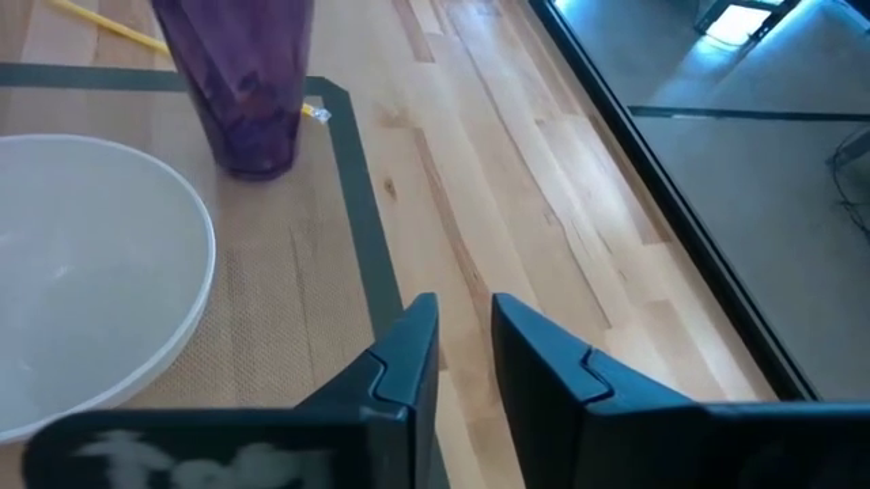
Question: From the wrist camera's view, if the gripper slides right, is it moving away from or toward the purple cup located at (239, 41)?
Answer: away from

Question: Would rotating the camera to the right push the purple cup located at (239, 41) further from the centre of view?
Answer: yes

